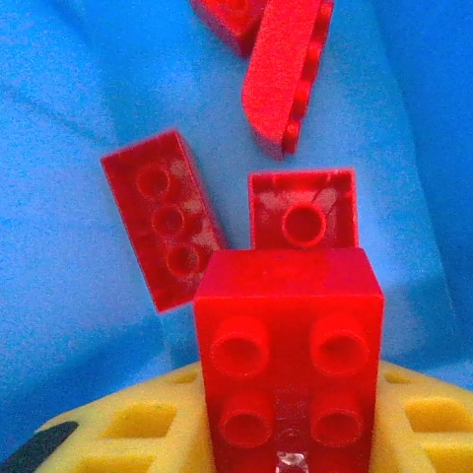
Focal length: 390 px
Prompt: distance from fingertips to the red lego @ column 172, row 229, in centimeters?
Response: 7.9 centimetres

